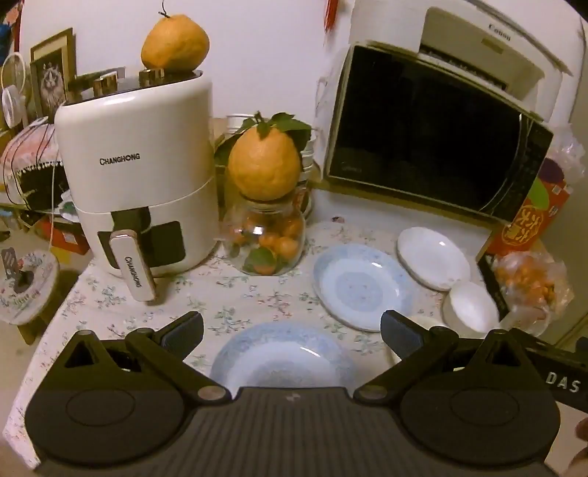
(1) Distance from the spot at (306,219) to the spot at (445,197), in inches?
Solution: 11.9
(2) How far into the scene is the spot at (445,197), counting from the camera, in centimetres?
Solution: 46.7
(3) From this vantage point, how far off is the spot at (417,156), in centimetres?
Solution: 42.0
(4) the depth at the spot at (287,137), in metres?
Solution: 0.358
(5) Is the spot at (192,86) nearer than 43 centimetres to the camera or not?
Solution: yes
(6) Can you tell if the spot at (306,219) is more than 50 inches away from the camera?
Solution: no
